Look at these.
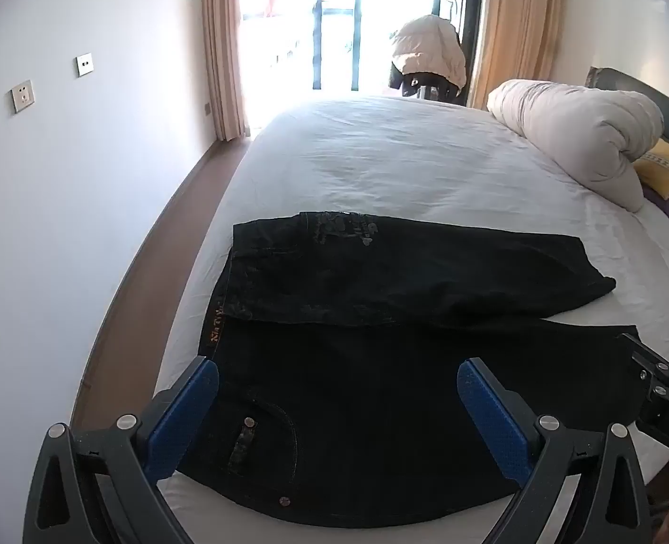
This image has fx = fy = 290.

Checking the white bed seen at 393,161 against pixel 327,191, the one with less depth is pixel 327,191.
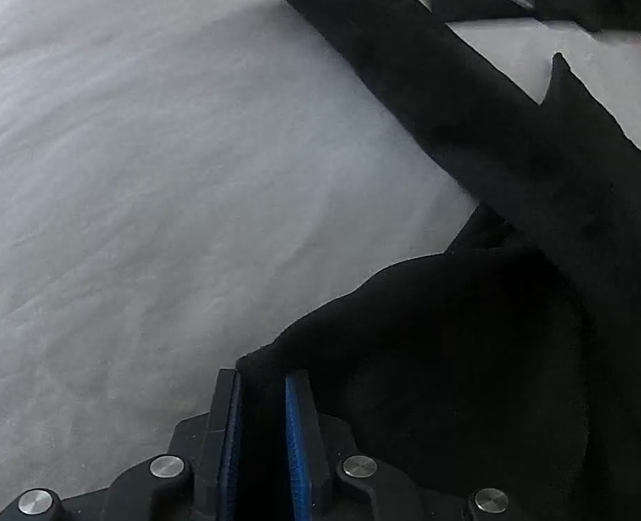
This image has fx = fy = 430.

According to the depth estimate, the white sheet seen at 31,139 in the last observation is 161 millimeters from the camera.
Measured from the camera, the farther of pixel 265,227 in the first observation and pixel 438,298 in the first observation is pixel 265,227 in the first observation.
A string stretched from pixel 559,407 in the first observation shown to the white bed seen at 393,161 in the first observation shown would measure 701 millimeters.
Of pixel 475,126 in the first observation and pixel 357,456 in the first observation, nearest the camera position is pixel 357,456 in the first observation.
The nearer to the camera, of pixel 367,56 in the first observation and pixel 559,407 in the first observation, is pixel 559,407 in the first observation.
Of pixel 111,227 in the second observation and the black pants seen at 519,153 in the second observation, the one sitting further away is the black pants seen at 519,153 in the second observation.
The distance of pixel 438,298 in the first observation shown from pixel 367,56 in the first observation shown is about 2494 millimeters.
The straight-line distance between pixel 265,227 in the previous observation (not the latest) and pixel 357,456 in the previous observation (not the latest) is 398 millimeters.
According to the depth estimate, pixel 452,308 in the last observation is 166 millimeters from the camera.
